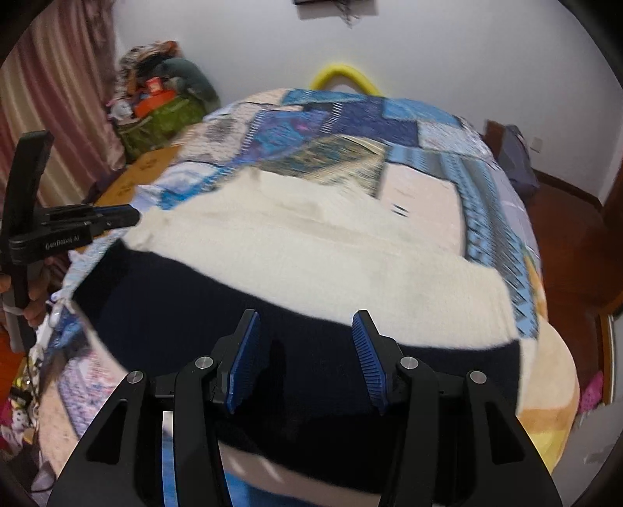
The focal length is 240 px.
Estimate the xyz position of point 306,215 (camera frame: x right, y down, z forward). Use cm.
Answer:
(0.3, -3.8, 20.9)

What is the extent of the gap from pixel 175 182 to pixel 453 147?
0.601 meters

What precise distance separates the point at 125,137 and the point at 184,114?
1.673 feet

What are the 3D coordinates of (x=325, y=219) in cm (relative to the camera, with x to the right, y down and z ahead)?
(1.9, -3.4, 20.2)

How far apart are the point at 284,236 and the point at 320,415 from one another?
0.145 metres

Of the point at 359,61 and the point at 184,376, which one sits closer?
the point at 184,376

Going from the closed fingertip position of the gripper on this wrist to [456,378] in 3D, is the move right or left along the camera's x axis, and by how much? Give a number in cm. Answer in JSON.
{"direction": "right", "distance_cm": 5.5}

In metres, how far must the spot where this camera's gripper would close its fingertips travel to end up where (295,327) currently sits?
0.026

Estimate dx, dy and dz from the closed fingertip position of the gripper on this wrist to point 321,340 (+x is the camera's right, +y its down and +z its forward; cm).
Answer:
(1.1, 1.4, 1.5)

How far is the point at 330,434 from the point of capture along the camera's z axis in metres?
0.100

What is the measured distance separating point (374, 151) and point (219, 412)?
331mm

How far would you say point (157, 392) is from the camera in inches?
2.46

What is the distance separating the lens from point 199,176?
1.691 feet

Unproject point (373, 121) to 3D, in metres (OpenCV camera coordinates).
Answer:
(0.160, -0.314, 0.468)

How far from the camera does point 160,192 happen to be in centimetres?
47.7

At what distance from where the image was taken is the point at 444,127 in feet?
1.331

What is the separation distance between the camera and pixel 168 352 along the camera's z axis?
5.67 inches

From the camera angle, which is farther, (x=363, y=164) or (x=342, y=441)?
(x=363, y=164)

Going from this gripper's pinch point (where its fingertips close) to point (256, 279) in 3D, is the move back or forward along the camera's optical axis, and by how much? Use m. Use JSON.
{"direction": "forward", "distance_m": 0.056}

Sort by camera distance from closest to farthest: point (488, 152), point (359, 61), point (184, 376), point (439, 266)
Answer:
point (184, 376) → point (439, 266) → point (488, 152) → point (359, 61)

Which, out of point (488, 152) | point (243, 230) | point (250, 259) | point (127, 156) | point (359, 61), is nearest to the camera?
point (250, 259)

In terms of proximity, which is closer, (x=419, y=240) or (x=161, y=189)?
(x=419, y=240)

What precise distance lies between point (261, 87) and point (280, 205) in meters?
1.444

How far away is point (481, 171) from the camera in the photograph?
11.18 inches

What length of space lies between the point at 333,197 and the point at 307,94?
0.579 metres

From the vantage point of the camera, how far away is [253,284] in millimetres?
182

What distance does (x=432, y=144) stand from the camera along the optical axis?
0.366 m
